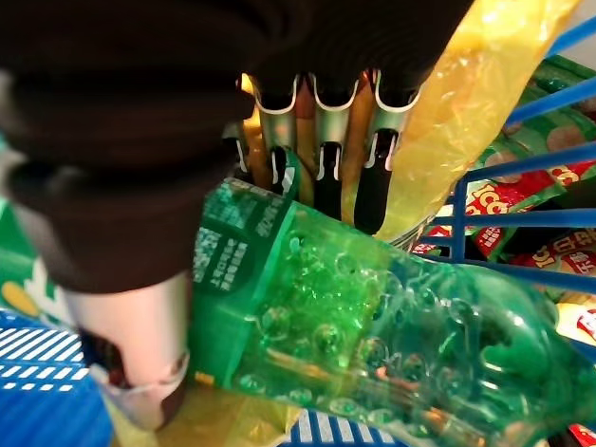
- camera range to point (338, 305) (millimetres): 84
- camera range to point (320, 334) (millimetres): 81
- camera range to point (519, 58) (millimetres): 124
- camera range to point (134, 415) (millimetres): 71
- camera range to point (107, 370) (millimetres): 62
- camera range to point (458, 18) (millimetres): 69
